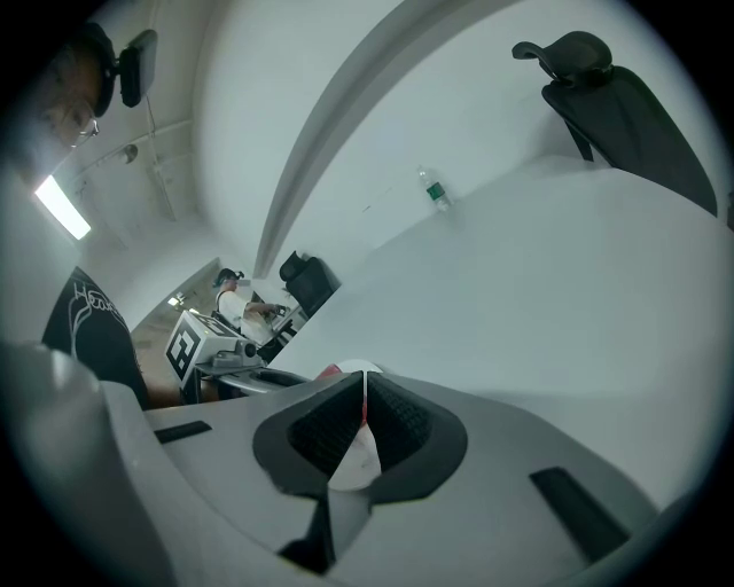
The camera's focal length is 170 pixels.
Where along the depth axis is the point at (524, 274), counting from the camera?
Roughly 15.2 centimeters.

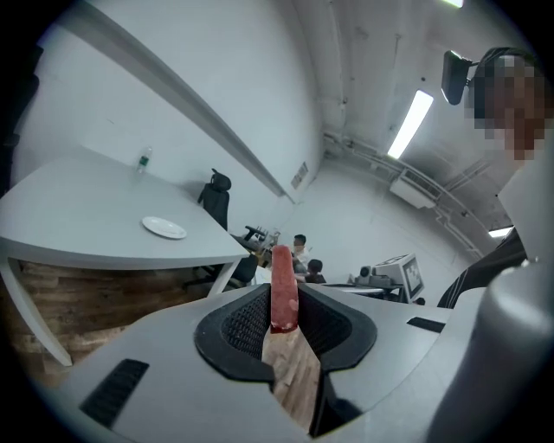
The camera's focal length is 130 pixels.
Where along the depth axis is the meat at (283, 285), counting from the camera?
Roughly 9.7 centimeters.

